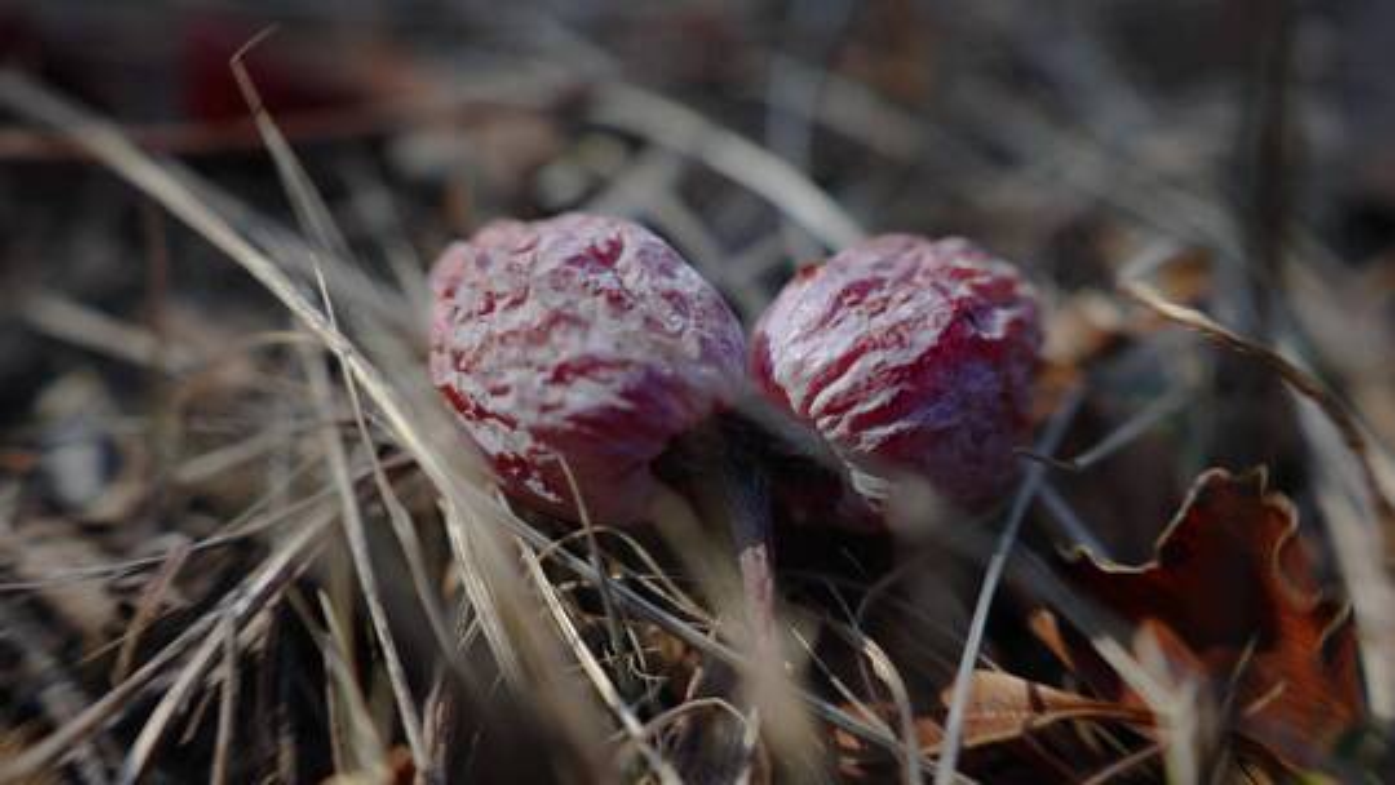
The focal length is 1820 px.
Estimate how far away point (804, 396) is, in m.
0.085
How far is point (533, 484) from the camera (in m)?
0.083
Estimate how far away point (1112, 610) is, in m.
0.088
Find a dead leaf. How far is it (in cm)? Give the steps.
Position in the image: (1233, 618)
Edges: (1081, 556), (1360, 719)
Span in pixels = sqrt((1360 - 1081)**2 + (719 - 556)**2) = 323 px
True span ~ 1.5 cm
Depth = focal length * true span / span in pixels = 1820 * 1.5 / 323 = 8.5 cm
